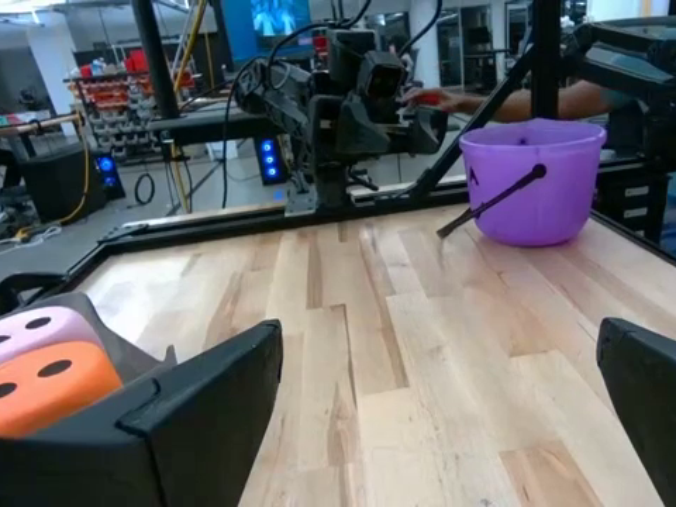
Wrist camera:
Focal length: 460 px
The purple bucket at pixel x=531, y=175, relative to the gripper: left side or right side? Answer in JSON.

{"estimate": "right"}

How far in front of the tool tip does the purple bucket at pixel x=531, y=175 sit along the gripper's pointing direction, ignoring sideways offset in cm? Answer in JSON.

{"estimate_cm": 42.1}

